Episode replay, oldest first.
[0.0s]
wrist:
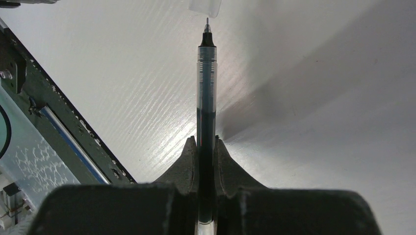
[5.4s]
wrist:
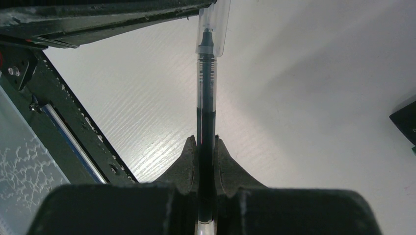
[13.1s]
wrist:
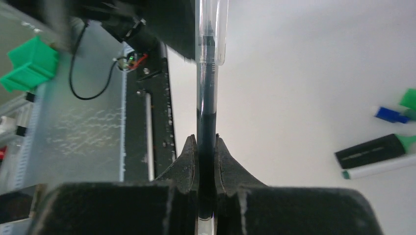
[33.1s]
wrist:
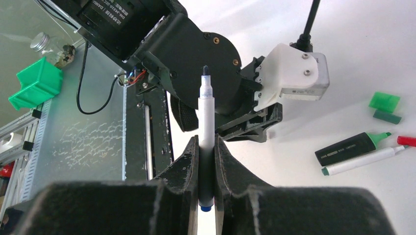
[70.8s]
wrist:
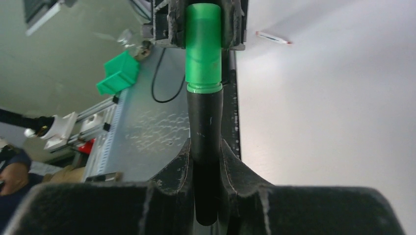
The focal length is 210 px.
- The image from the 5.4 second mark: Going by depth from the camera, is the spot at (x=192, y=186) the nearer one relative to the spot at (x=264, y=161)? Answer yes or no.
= Yes
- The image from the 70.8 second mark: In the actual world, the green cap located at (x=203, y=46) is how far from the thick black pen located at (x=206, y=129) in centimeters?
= 3.5
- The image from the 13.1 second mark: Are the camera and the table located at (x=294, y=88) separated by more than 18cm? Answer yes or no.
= Yes
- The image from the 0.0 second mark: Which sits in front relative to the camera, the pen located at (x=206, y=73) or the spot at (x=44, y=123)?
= pen located at (x=206, y=73)
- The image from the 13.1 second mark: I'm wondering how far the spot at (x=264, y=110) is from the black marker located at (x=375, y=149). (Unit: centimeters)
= 15.9
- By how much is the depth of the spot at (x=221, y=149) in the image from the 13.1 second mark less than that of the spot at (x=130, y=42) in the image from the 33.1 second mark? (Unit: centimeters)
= 7.5
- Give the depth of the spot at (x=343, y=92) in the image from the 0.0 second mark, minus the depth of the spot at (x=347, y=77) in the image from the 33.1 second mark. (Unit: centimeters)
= -24.8
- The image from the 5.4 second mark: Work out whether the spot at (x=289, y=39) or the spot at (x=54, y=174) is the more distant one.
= spot at (x=54, y=174)
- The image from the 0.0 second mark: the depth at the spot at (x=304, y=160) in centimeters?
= 12.8
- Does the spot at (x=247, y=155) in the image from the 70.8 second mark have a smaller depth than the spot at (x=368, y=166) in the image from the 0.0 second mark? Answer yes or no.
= No
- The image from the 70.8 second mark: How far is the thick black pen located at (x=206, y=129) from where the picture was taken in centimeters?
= 9.5
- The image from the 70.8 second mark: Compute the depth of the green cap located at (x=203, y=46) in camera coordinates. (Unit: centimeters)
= 8.5
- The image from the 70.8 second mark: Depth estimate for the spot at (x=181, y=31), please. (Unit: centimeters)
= 8.4
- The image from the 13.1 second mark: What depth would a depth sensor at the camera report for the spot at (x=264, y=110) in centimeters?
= 35.9
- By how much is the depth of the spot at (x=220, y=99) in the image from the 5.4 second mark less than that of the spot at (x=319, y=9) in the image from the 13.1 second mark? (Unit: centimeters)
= 20.1
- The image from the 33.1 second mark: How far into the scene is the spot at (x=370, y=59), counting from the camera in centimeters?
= 34.7
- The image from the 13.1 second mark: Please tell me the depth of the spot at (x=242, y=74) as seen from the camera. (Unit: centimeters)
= 40.3
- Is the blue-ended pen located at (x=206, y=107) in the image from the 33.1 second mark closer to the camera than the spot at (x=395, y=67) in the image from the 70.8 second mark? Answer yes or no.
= Yes
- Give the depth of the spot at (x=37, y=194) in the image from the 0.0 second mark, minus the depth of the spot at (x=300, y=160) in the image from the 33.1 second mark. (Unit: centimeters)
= 16.0
